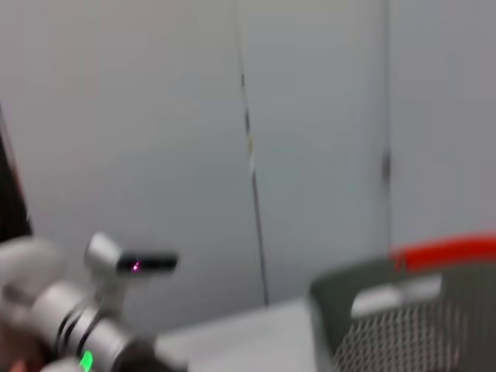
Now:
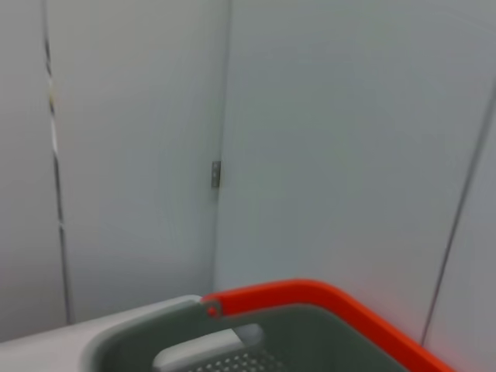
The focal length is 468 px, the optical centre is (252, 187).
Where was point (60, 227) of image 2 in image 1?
[258, 227]
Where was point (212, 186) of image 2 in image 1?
[382, 179]
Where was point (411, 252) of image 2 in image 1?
out of view
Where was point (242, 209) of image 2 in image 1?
[413, 197]
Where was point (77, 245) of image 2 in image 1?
[271, 242]
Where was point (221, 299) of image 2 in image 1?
[405, 255]
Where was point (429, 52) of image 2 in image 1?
out of view
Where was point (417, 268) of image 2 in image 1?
out of view
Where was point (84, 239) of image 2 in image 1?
[276, 237]
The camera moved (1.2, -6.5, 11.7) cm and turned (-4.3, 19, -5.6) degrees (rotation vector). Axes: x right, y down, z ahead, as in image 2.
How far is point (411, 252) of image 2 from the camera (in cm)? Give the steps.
In image 1: out of view, so can't triangulate
Estimated depth: about 44.0 cm
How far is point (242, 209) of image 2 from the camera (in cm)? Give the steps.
In image 1: (413, 197)
Lens distortion: small
With the camera's turn undone = (413, 197) rotated by (4.3, -19, 5.6) degrees = (252, 169)
Parallax in y = 169 - 209 = -40 px
Pixels from centre = 169 - 187 = -18 px
Depth = (focal length * move down - pixels from centre * move ahead) / parallax = (468 * (-6.5) - (-18) * 11.7) / (-40) = (-3042 - (-210.6)) / (-40) = -2831.4 / (-40) = 70.8 cm
